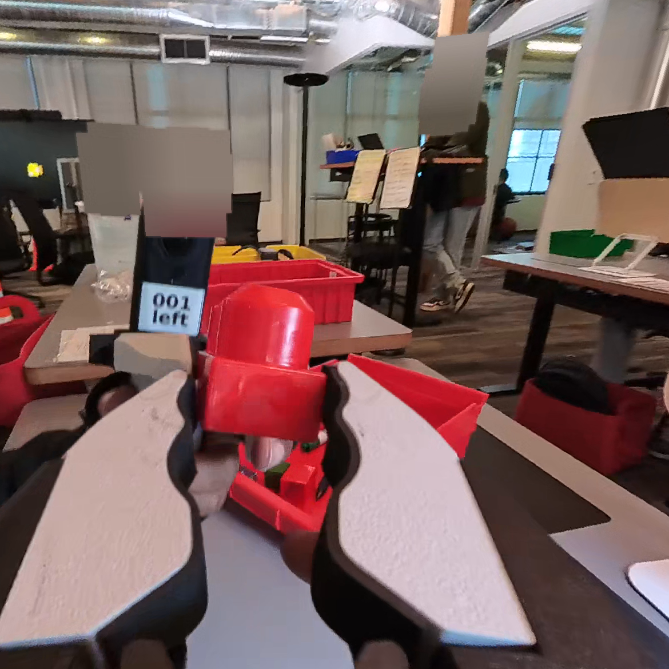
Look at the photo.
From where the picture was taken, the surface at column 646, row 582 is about 1.4ft away.
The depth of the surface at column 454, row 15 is 14.6ft.
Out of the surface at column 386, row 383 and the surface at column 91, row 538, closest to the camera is the surface at column 91, row 538.
